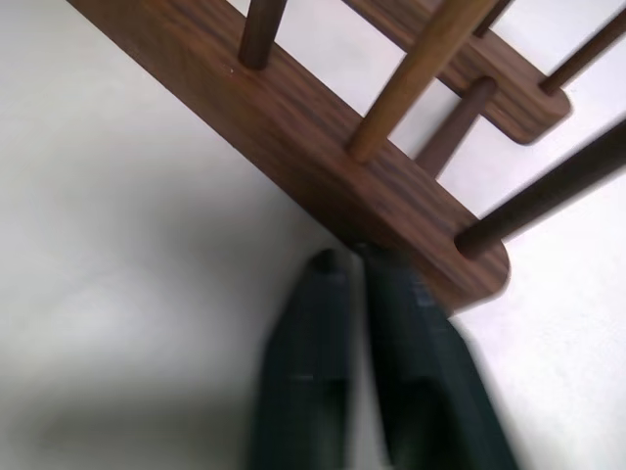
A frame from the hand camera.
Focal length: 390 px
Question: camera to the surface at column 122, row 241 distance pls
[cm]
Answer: 8.9 cm

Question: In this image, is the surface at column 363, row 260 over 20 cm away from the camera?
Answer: No

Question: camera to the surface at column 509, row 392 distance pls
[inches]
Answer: 4.0 in

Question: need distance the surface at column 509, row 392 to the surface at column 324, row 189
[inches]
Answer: 2.9 in

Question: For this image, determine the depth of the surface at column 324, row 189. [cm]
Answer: 10.1 cm

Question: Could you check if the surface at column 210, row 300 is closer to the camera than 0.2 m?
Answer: Yes

